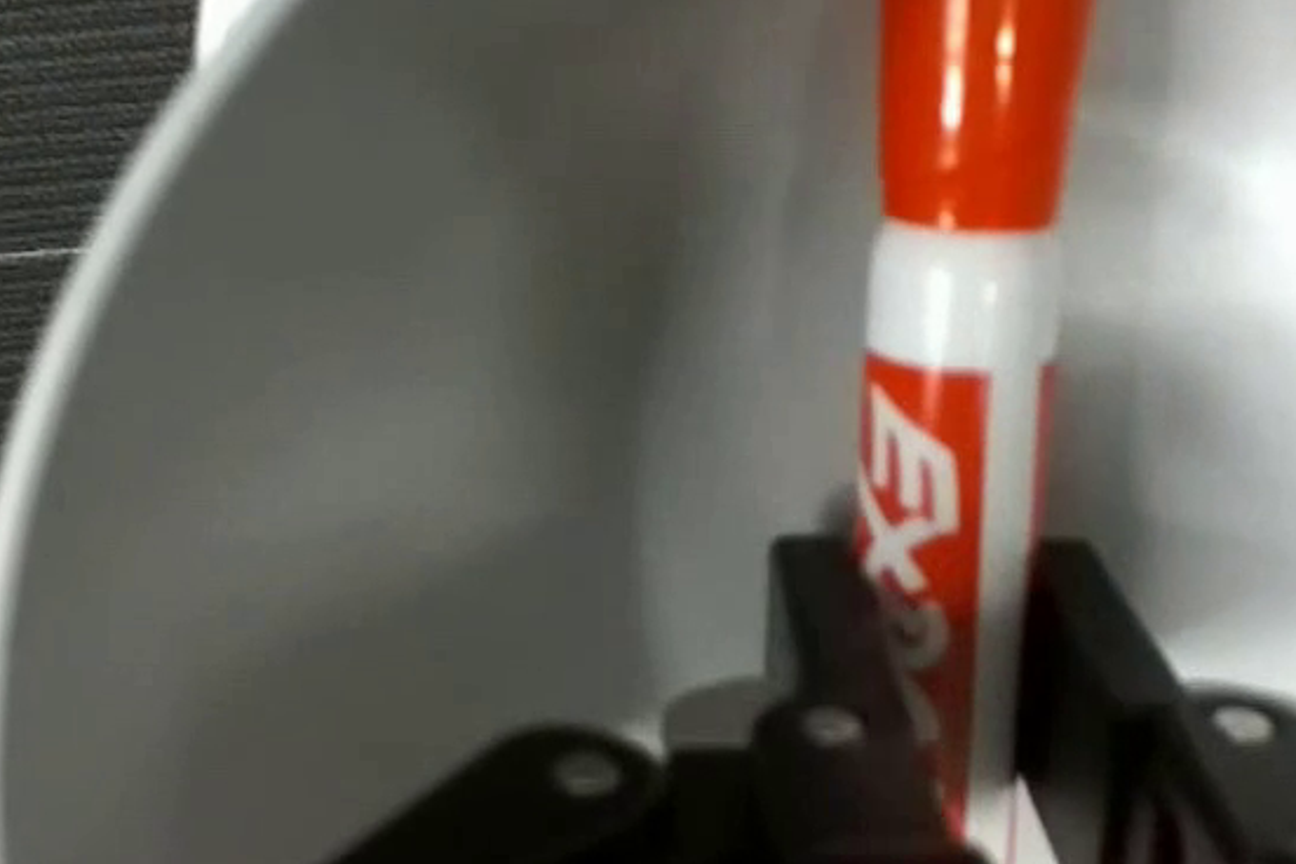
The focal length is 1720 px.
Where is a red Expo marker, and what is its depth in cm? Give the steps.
Pixel: (966, 308)
Edge pixels: (865, 341), (1052, 360)
Size in the image = √((1052 − 865)² + (360 − 341)²) = 188 px
Physical size ≈ 1.6 cm
Depth = focal length × physical size / size in the image = 1720 × 1.6 / 188 = 14.6 cm
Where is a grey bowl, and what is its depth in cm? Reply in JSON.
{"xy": [343, 440], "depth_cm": 13.4}
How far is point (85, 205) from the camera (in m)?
0.888
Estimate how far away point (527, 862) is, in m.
0.109
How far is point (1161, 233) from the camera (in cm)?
16.8
